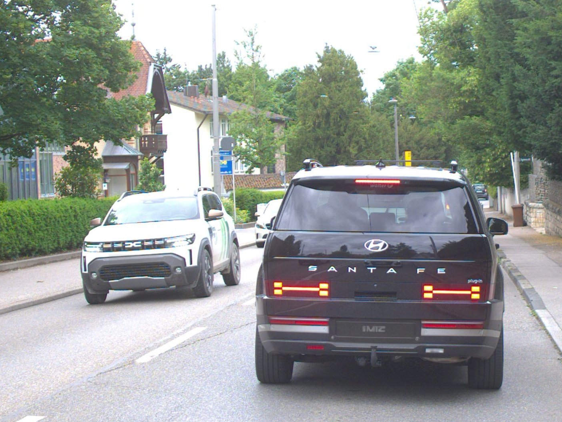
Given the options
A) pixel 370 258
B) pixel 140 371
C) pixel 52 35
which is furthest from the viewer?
pixel 52 35

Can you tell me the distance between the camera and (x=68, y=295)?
22.0 m

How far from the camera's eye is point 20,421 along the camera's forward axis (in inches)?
355

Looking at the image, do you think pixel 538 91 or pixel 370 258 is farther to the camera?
pixel 538 91

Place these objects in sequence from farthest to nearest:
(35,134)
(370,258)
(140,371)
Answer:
(35,134), (140,371), (370,258)

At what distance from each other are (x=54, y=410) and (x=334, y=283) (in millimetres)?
2122

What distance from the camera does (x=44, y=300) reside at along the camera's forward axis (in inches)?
818

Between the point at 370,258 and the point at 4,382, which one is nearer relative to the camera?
the point at 370,258

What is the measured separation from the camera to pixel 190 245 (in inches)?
785

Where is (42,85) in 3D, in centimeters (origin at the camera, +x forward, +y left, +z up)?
(3543, 614, 322)

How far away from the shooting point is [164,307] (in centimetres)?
1870

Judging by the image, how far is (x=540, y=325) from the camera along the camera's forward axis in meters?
15.9

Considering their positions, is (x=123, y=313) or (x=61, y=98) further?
(x=61, y=98)

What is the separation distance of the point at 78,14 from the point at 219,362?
1058 inches

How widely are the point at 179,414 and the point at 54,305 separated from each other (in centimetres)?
1169

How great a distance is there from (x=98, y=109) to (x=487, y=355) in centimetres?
3233

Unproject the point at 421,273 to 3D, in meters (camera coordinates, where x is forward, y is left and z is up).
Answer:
(9.44, -0.97, -0.43)

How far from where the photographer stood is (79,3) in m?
38.7

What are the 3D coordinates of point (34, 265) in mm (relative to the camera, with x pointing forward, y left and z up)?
(29900, 5367, -1183)

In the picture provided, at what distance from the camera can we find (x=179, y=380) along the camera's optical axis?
11105 mm

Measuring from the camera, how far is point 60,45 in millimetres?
35347

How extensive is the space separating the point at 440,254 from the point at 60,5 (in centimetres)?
2803

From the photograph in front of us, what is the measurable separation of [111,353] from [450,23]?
183ft
